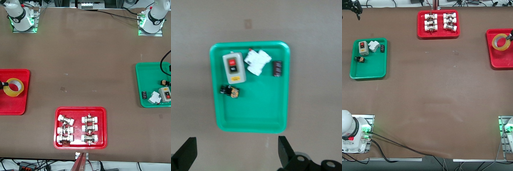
How far does the camera sit from the white breaker seen at 257,61? Report lengths in centimetres. Leave out the unit.
44.5
Estimate the distance between the camera and the green tray seen at 253,114. Report lengths in centimetres. Leave out the unit.
53.4
distance from the spot at 307,49 to the green tray seen at 253,114? Report lengths in centimetres. Leave out the unit.
30.2
